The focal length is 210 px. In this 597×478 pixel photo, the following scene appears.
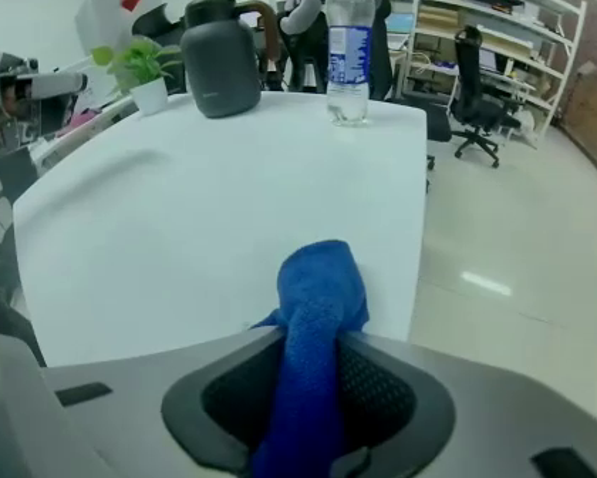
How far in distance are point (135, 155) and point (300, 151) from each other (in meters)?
0.288

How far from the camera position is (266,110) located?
36.8 cm

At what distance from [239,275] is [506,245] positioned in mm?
1528

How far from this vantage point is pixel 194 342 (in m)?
0.120

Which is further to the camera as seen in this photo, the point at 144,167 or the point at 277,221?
the point at 144,167

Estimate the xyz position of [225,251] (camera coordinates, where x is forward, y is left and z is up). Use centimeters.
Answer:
(16.3, 5.7, -1.0)

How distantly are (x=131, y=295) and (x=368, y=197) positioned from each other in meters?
0.216

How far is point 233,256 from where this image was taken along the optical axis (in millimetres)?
159

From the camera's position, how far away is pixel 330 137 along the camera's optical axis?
0.896 feet

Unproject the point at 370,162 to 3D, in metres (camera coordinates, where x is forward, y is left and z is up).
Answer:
(0.226, -0.081, 0.087)

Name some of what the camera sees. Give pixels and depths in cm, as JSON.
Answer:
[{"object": "cloth", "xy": [317, 293], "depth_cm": 10.8}, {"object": "tabletop", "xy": [209, 221], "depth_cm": 18.6}]

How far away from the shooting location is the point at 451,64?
1.735m

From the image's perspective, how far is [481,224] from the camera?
1.079m

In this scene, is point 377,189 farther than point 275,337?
Yes

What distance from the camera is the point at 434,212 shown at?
1175mm

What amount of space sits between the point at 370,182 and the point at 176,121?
0.425 metres

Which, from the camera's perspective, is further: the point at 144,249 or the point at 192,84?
the point at 192,84

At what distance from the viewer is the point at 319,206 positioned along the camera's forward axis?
0.608ft
